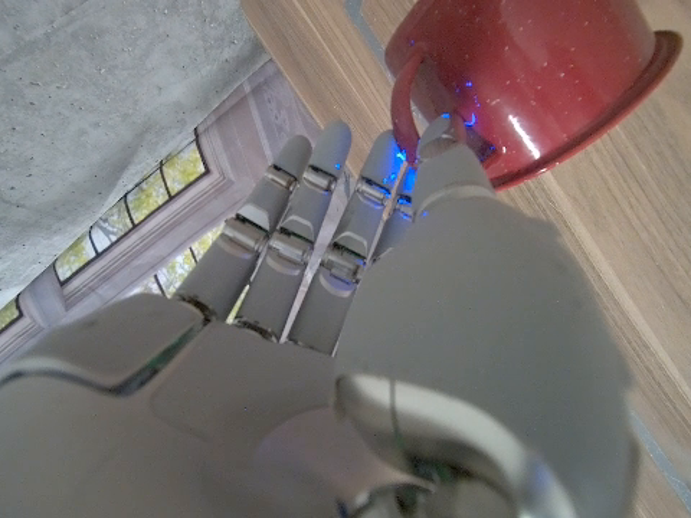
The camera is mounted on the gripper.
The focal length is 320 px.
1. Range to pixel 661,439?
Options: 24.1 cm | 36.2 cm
36.2 cm
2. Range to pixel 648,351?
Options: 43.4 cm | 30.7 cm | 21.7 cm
30.7 cm
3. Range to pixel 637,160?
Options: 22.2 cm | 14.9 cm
22.2 cm
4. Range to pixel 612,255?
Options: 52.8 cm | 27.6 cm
27.6 cm
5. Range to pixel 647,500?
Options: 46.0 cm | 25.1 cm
46.0 cm
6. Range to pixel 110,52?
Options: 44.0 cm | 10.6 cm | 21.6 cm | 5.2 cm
44.0 cm
